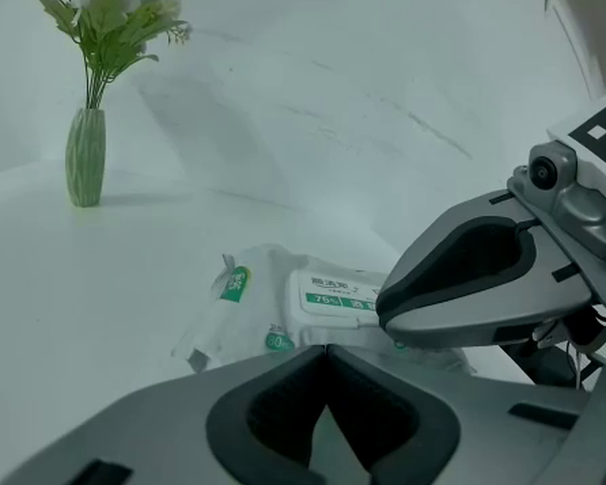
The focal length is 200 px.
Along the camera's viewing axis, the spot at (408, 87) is 42.5 centimetres out.
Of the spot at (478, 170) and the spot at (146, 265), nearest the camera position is the spot at (146, 265).
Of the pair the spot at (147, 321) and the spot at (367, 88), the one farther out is the spot at (367, 88).
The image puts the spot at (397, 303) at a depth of 10.0 centimetres.
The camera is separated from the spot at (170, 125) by 39.0 centimetres.
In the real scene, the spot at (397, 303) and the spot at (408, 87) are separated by 59.4 centimetres, point to point.
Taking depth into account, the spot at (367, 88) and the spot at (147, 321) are 58.6 centimetres apart.
